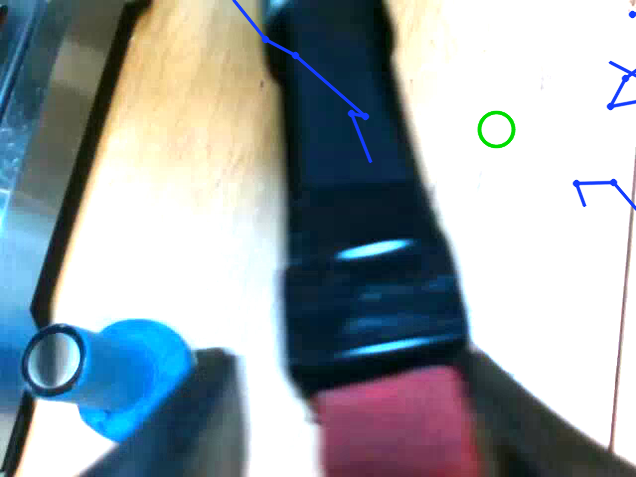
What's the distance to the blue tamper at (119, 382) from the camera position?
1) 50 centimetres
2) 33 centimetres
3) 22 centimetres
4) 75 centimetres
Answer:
3)
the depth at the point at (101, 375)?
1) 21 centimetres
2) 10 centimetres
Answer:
1)
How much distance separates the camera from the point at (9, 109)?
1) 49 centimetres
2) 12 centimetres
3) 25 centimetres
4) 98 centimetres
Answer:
3)
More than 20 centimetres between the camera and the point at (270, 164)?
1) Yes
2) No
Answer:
1)
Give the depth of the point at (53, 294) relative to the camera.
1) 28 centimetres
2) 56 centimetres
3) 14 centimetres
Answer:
1)
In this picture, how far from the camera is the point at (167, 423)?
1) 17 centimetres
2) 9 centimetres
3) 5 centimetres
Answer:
2)
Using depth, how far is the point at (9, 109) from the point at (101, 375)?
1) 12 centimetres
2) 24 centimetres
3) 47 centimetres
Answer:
1)
